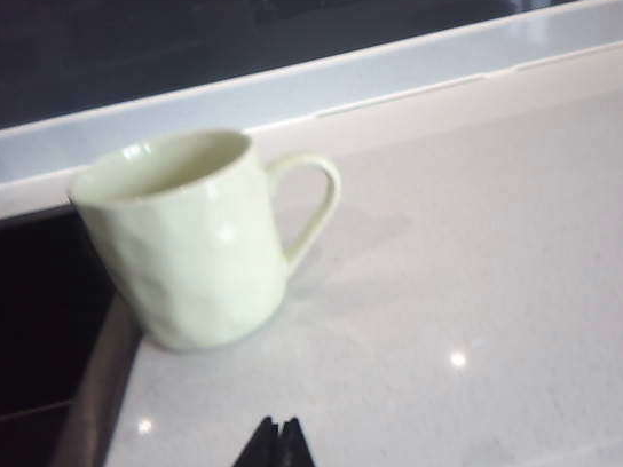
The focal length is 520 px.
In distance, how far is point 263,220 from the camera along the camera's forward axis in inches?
10.08

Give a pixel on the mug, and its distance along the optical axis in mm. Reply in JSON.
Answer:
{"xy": [194, 234], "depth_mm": 229}

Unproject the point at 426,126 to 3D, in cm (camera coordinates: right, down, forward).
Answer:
(10.9, -10.1, 48.9)

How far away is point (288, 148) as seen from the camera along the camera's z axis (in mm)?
512

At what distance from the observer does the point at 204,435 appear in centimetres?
21.9

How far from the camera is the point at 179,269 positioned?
0.23 meters

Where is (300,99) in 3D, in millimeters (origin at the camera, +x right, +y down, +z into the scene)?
(-12, -147, 571)

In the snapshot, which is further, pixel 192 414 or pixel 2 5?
pixel 2 5

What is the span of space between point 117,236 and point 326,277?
12.1 cm

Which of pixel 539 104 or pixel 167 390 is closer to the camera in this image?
pixel 167 390

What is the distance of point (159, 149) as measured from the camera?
11.20 inches

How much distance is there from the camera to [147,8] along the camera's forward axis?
0.54 m

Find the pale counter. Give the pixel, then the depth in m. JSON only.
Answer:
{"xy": [509, 252], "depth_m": 0.289}

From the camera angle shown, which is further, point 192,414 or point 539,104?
point 539,104

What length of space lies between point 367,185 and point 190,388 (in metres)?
0.22

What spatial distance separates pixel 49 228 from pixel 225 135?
0.25 m

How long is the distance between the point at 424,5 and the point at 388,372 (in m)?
0.46

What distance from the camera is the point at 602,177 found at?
342mm

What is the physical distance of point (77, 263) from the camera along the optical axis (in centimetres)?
43.7
